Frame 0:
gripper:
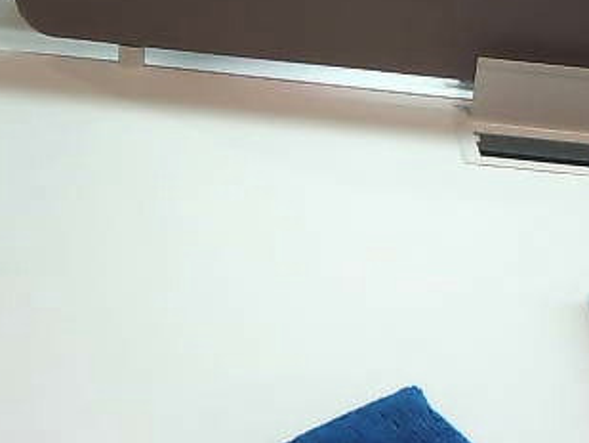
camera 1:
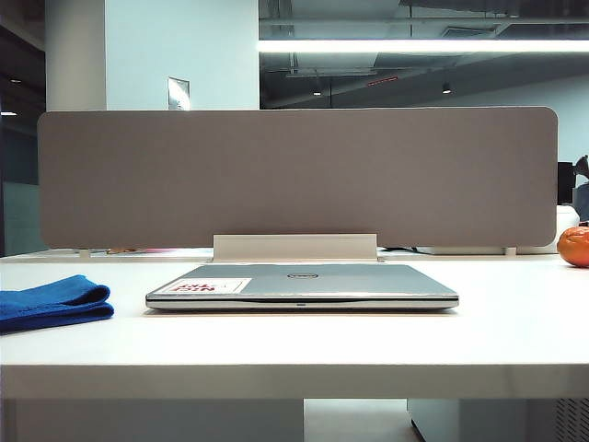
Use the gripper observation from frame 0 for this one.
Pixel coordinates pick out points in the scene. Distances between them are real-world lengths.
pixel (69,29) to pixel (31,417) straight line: 528 millimetres
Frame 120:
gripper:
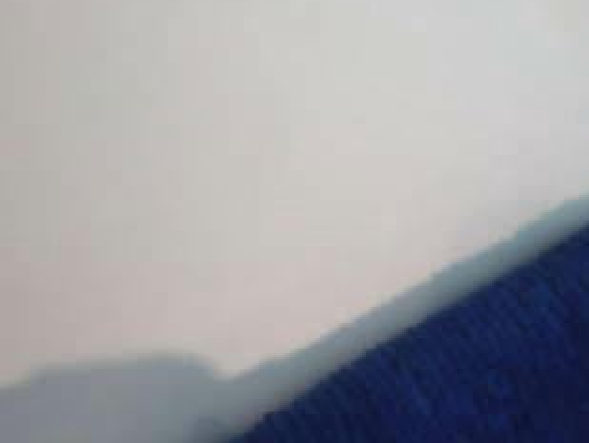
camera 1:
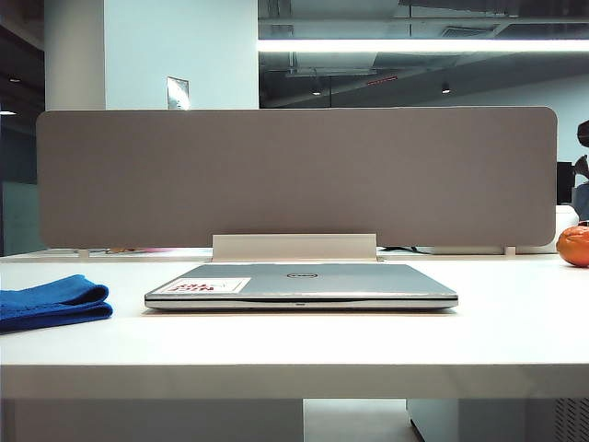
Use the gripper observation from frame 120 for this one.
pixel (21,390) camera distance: 127 millimetres
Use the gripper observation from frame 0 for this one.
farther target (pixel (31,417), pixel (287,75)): Pixel (287,75)
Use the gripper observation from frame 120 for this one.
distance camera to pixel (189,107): 134 millimetres
